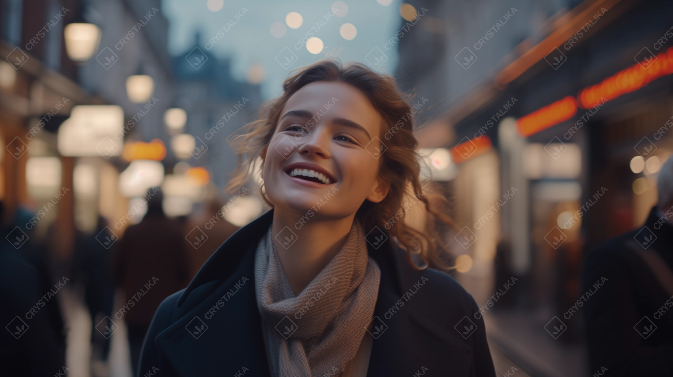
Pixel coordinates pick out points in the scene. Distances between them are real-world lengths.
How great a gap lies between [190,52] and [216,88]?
111 feet

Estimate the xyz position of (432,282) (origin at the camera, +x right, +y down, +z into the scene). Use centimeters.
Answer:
(39, 38, 206)

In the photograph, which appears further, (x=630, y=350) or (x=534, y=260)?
(x=534, y=260)

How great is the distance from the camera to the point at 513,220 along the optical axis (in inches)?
509

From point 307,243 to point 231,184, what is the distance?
0.69 metres

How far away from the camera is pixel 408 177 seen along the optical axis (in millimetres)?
2254

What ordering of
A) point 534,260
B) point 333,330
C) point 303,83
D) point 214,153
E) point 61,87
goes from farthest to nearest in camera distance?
point 214,153 > point 61,87 > point 534,260 > point 303,83 > point 333,330

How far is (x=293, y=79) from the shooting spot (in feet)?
6.97

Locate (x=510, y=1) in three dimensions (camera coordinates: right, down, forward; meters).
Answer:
(4.32, -4.65, 12.66)

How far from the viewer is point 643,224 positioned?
2707 millimetres

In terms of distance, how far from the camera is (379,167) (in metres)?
2.13

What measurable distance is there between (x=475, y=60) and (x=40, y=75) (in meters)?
12.4

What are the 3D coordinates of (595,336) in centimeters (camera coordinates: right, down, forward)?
(127, 73, 251)

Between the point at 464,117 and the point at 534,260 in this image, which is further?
the point at 464,117

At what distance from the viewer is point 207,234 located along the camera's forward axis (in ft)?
18.6

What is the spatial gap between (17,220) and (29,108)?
9806 millimetres

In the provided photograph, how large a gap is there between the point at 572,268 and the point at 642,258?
7.30 m

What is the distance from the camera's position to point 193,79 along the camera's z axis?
44781mm

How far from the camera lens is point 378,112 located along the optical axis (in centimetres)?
208

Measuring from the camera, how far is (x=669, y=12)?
6.21 meters

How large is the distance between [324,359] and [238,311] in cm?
37

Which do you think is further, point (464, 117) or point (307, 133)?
point (464, 117)

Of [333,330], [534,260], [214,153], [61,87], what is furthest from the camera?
[214,153]
